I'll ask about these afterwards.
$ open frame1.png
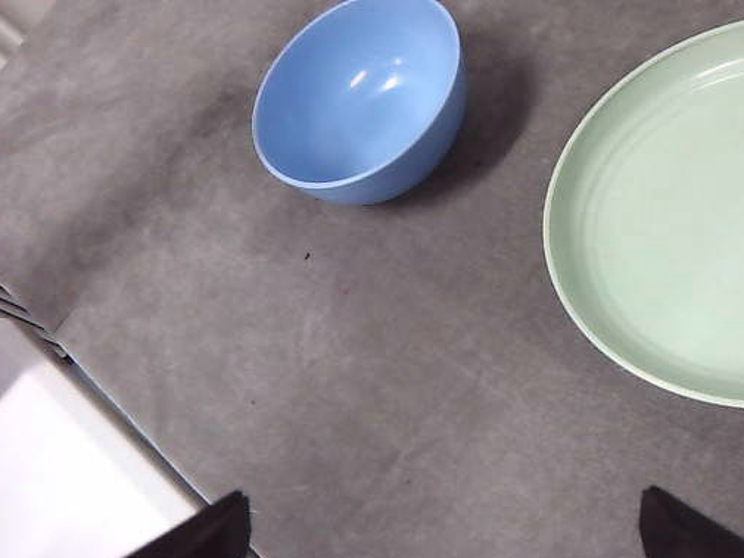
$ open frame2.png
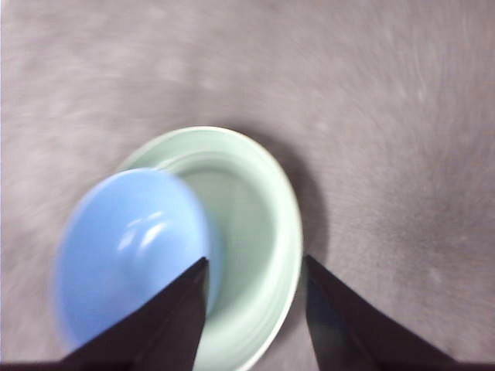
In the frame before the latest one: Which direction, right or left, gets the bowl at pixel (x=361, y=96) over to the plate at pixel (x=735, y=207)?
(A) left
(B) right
(B)
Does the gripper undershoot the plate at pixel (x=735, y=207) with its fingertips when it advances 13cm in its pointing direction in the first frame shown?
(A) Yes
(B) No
(A)
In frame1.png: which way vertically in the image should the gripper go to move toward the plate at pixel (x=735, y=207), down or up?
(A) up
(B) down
(A)
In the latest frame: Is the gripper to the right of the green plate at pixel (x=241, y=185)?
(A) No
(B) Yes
(B)
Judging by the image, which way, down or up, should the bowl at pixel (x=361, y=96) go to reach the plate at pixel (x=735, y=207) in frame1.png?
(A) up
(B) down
(B)
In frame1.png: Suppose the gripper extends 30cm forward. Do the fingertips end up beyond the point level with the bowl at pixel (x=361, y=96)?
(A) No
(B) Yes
(A)
